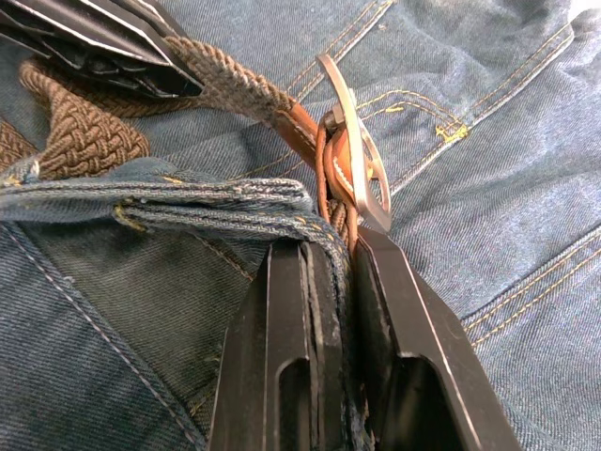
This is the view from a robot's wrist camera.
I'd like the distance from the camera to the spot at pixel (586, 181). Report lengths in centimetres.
19.0 centimetres.
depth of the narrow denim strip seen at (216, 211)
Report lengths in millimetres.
83 millimetres.
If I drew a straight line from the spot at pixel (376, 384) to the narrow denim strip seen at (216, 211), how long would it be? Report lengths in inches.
1.9 inches.
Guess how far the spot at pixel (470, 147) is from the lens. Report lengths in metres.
0.183 metres.
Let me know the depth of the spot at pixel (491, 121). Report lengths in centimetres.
19.4 centimetres.
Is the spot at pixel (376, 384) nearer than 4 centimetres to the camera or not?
No.
